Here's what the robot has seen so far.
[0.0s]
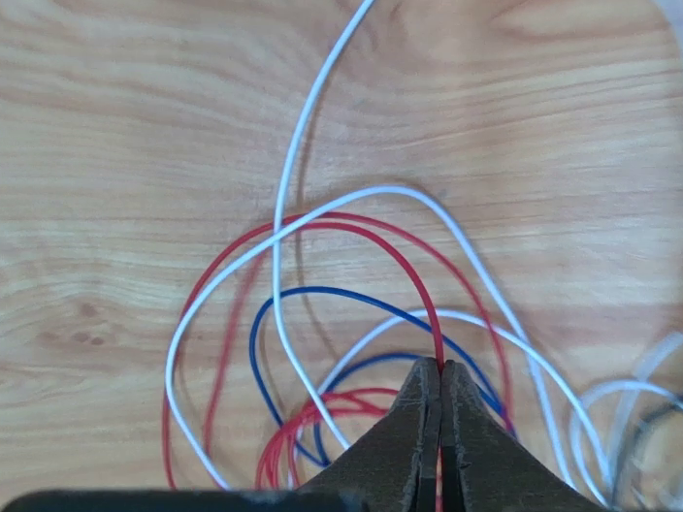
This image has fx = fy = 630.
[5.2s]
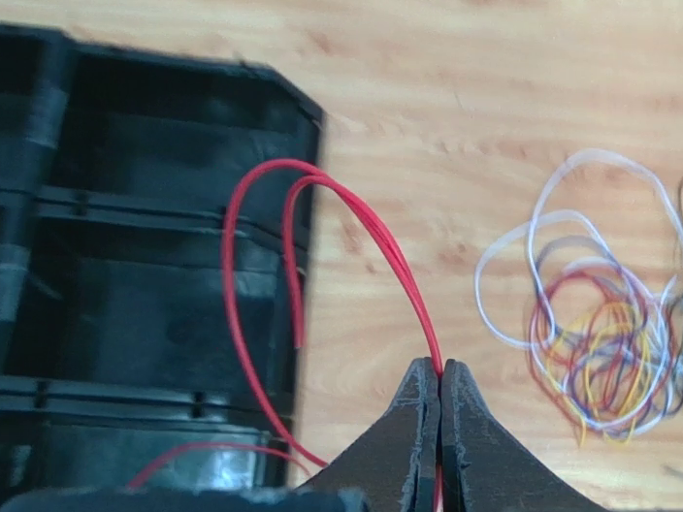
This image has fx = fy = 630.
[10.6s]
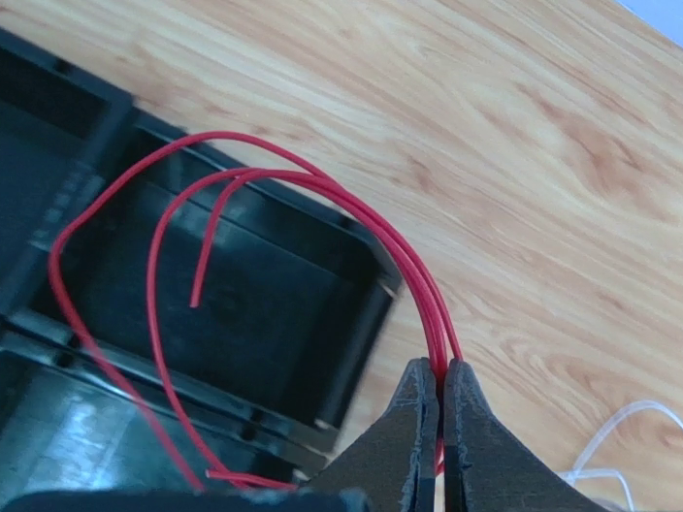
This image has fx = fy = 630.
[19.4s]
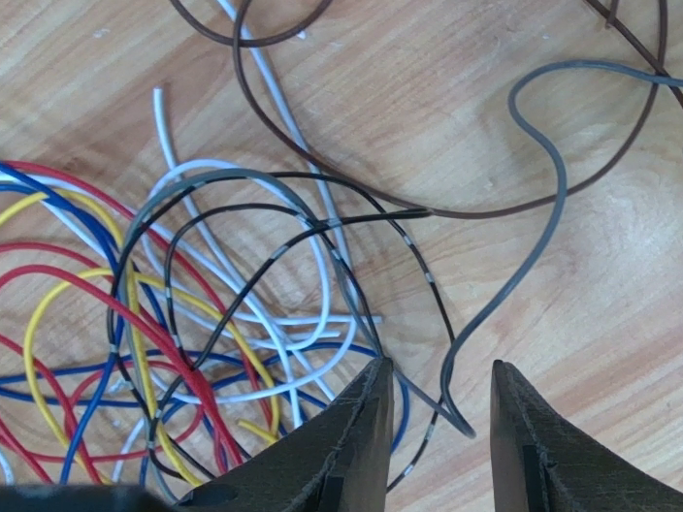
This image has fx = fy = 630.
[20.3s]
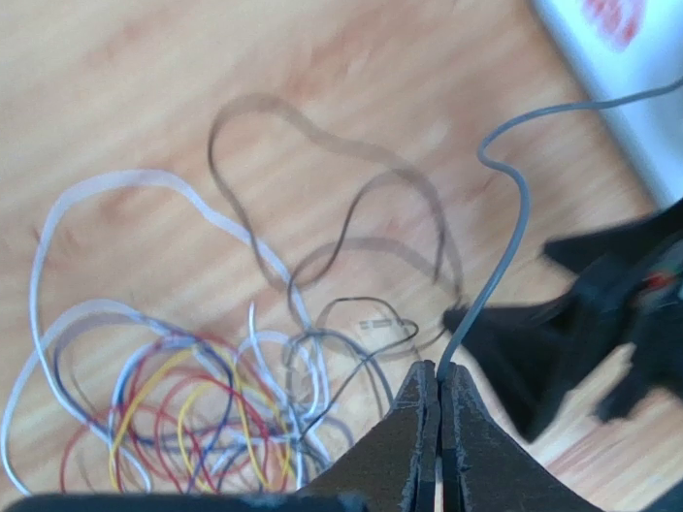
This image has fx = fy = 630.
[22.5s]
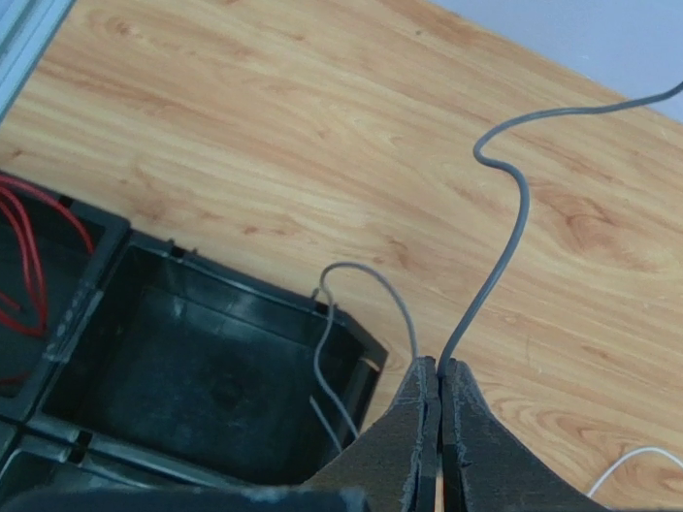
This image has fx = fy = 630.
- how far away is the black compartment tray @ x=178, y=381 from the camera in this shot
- 17.1 inches
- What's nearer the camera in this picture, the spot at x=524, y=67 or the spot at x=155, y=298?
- the spot at x=155, y=298
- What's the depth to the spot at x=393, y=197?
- 20.0 inches
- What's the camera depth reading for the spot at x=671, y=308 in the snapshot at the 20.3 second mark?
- 8.8 inches
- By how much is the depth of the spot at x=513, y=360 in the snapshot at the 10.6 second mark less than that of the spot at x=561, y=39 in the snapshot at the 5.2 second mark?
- 5.6 inches
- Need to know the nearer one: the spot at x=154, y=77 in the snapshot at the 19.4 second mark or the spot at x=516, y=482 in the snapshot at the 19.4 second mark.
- the spot at x=516, y=482 in the snapshot at the 19.4 second mark
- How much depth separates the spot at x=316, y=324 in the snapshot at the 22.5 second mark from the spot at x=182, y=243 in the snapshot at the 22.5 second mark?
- 2.5 inches
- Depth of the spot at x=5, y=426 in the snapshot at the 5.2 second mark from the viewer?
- 16.2 inches
